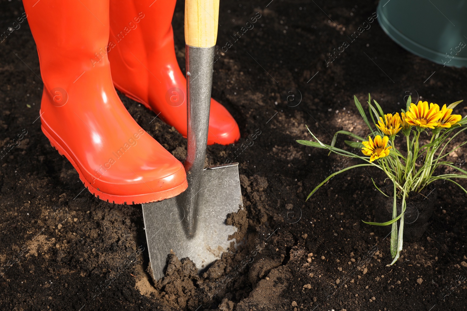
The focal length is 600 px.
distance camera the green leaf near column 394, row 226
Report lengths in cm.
92.8 centimeters

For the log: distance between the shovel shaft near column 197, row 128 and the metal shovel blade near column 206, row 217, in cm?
22.0 centimeters

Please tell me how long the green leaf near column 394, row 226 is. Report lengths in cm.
11.4 centimeters

